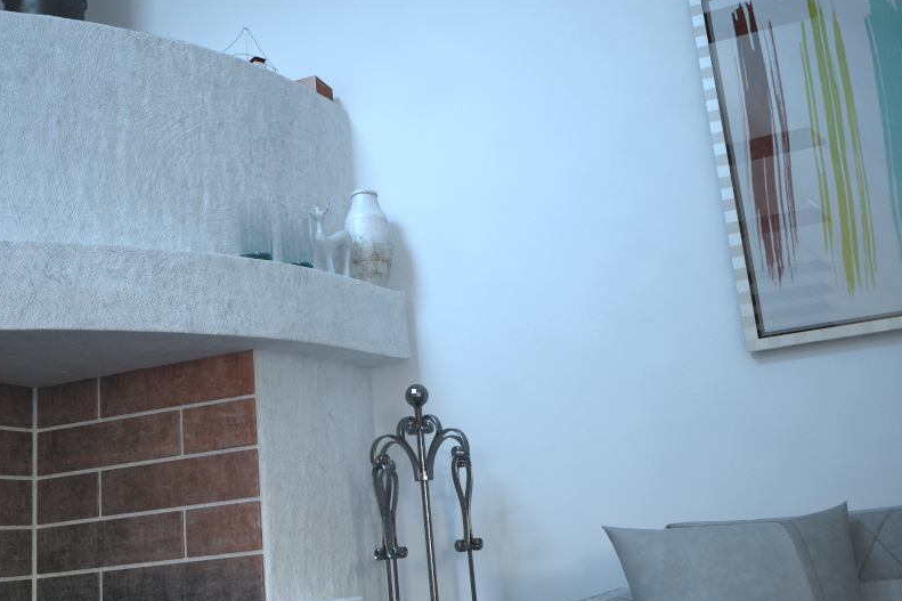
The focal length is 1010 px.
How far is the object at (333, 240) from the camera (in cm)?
316.4
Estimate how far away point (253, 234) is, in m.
2.86
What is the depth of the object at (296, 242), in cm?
303.4
